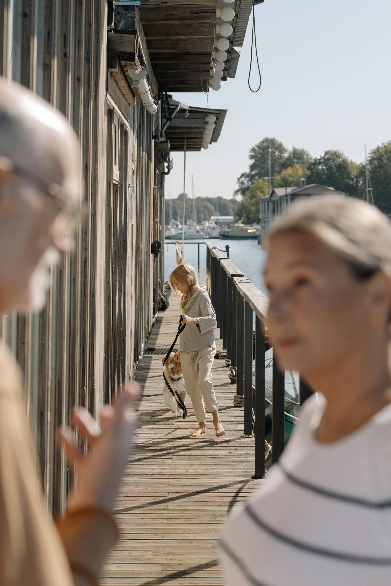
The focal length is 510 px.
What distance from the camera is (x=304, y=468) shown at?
2.68ft

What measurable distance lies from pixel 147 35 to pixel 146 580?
569 cm

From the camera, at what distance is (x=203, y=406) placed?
447 cm

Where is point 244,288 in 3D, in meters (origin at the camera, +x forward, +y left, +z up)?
(3.67, -0.35, 0.03)

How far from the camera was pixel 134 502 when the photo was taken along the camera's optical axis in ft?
10.2

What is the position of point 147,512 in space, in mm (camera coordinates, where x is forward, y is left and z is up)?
(2984, 280, -1284)

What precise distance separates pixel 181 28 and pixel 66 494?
531cm

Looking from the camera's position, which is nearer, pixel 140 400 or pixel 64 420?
pixel 64 420

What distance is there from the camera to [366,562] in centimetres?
72

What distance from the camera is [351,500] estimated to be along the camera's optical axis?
742mm

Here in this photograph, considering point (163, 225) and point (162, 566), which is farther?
point (163, 225)

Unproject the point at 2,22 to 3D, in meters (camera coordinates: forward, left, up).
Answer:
(1.41, 0.54, 0.75)

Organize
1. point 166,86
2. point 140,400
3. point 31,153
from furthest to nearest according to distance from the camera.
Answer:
point 166,86 > point 140,400 > point 31,153

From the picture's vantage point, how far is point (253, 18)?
5879mm

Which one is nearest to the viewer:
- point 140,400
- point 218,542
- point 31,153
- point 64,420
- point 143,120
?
point 31,153

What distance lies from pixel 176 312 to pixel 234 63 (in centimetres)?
480

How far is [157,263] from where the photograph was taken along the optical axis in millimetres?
9500

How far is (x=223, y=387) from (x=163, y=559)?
3.10 metres

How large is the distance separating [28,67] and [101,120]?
44.8 inches

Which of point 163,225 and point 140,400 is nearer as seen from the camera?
point 140,400

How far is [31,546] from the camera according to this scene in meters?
0.59

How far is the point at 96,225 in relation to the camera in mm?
2703

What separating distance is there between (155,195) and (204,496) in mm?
5923
